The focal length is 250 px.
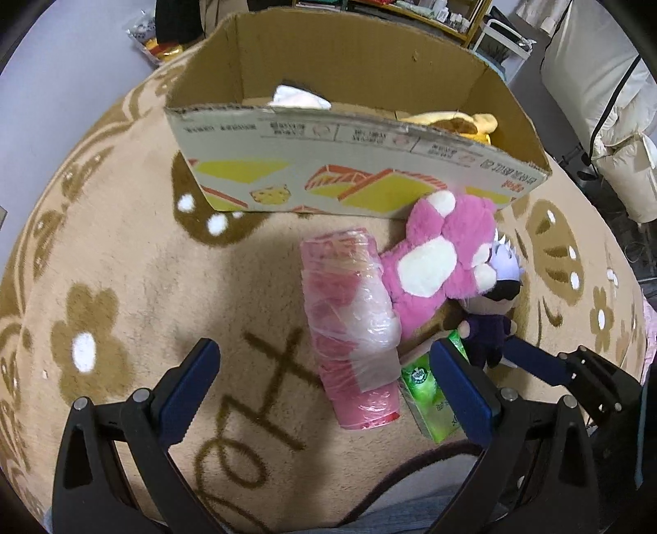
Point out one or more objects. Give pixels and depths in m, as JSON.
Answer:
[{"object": "white cloth", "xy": [299, 98], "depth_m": 0.133}, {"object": "pink plush", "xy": [439, 258], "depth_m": 0.152}, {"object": "cardboard box", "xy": [357, 164], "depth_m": 0.131}, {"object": "pink plastic-wrapped roll", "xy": [352, 324], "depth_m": 0.146}, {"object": "yellow plush", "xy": [464, 123], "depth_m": 0.145}, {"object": "tan flowered rug", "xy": [122, 267], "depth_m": 0.160}]

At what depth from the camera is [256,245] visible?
18.6 centimetres

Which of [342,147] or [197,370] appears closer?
[197,370]

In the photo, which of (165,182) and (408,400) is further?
(165,182)

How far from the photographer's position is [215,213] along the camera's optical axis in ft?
0.620

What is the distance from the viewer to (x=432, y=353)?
10.4cm

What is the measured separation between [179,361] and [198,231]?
10.0cm

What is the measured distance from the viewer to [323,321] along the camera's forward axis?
5.86 inches

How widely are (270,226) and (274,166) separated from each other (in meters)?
0.066

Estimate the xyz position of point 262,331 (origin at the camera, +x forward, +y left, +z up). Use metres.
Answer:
(0.169, 0.044, -0.044)

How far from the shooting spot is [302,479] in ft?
0.459

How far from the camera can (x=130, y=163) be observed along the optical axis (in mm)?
184

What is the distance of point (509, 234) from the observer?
22.7 cm

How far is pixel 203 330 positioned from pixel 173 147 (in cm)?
17.5

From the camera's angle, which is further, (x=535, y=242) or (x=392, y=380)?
(x=535, y=242)

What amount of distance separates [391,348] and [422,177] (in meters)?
0.108

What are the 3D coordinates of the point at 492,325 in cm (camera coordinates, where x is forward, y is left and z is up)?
(16.5, -13.2, -4.5)

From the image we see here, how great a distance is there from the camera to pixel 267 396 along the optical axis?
156 mm
